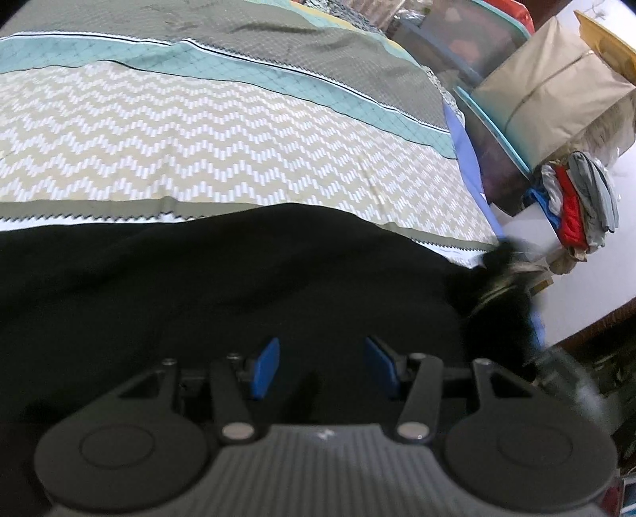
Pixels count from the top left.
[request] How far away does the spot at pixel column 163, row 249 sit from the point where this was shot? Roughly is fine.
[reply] Approx. 16 cm.
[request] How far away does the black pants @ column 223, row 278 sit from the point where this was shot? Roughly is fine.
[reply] Approx. 18 cm.
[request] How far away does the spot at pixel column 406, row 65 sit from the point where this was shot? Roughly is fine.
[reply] Approx. 56 cm.
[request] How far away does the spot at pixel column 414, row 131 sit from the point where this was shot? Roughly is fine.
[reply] Approx. 54 cm.
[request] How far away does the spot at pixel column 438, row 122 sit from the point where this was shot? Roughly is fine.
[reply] Approx. 59 cm.
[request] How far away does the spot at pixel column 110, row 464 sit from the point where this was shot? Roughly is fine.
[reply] Approx. 4 cm.
